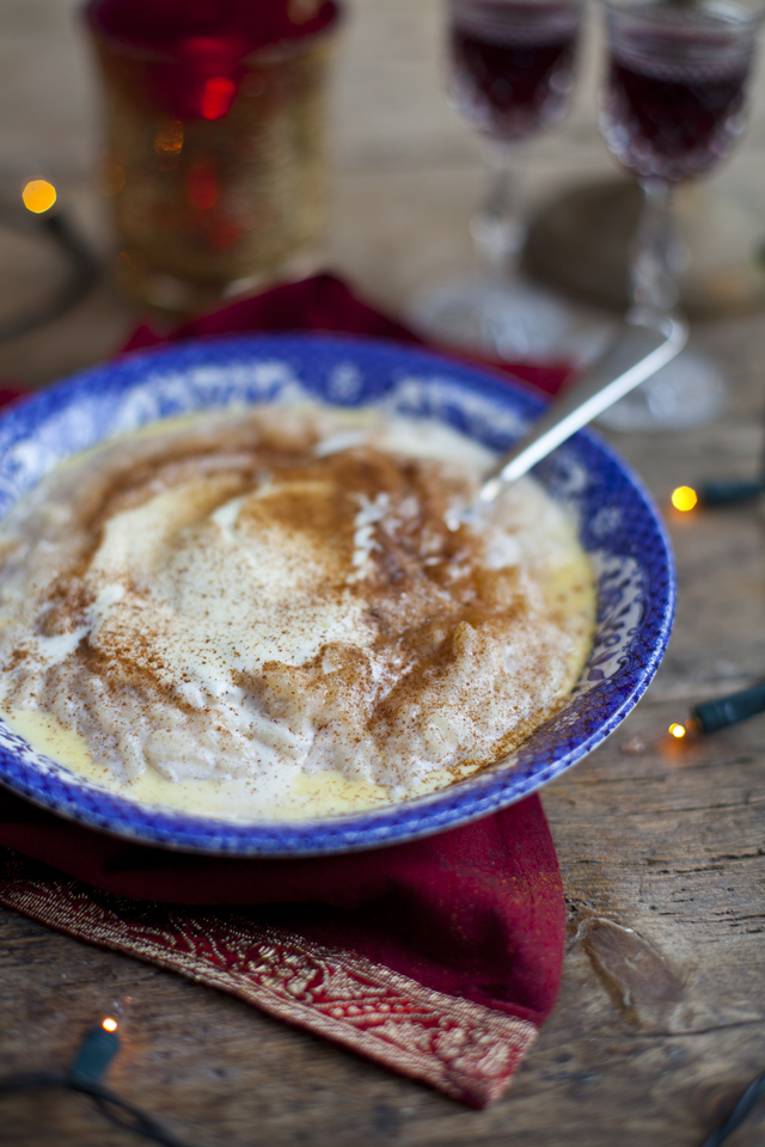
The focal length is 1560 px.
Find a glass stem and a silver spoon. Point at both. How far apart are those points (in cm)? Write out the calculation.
Glass stem: at (656, 252), depth ~ 56.5 cm
Silver spoon: at (593, 394), depth ~ 49.4 cm
Difference across the image ~ 6.8 cm
Depth difference = 56.5 - 49.4 = 7.1 cm
Total distance = sqrt(difference across the image**2 + depth difference**2) = sqrt(6.8**2 + 7.1**2) = 9.8 cm
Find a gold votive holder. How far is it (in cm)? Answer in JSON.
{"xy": [215, 173], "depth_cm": 55.5}
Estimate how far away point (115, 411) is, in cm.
50.7
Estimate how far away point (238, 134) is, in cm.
54.9
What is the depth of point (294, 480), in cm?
48.5
